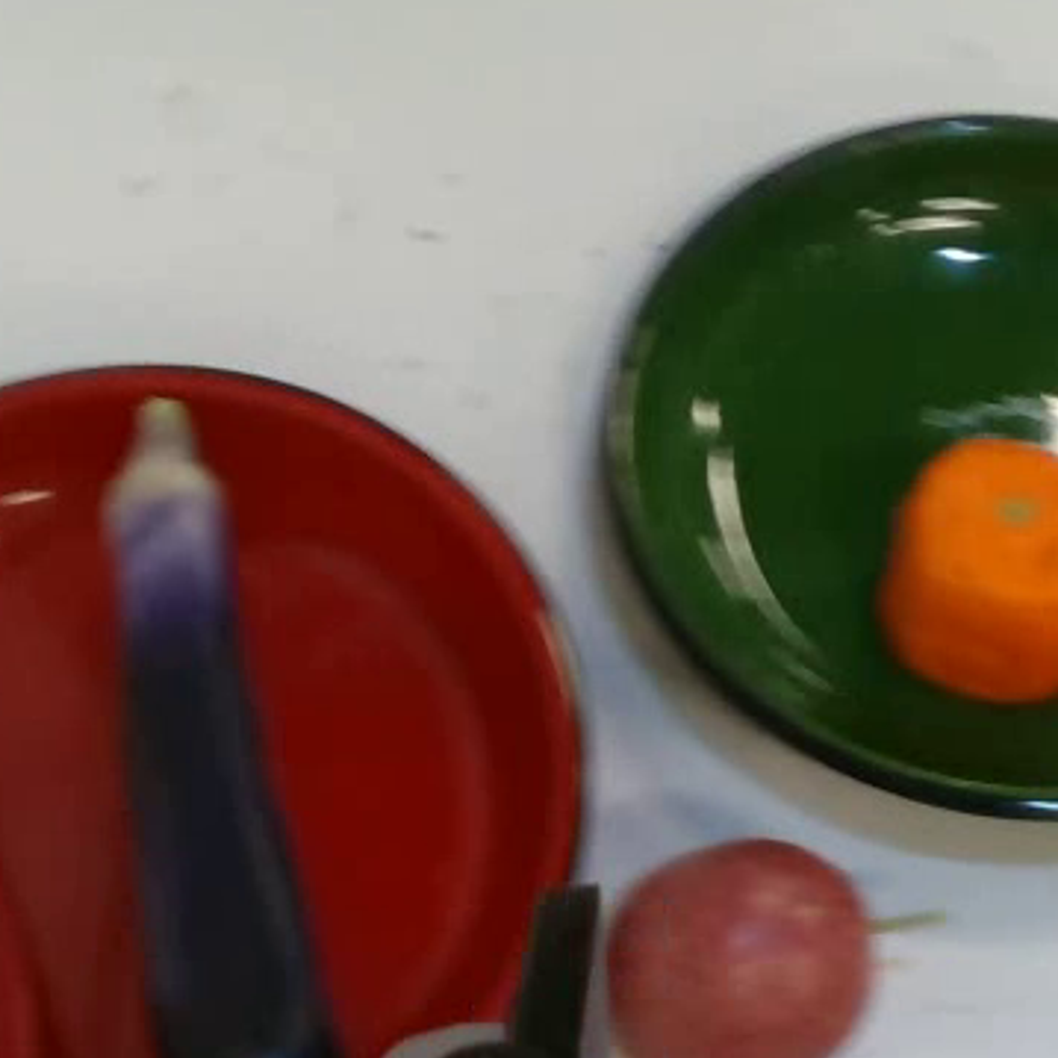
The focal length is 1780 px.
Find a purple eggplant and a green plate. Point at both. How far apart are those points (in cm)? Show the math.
Purple eggplant: at (240, 1006), depth ≈ 41.6 cm
Green plate: at (929, 284), depth ≈ 54.6 cm
Difference in the image plane ≈ 26.4 cm
Depth difference = 54.6 − 41.6 = 13.0 cm
Distance = √(difference in the image plane² + depth difference²) = √(26.4² + 13.0²) = 29.4 cm
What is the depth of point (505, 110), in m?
0.59
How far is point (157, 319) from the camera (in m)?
0.55
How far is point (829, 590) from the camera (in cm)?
49.8
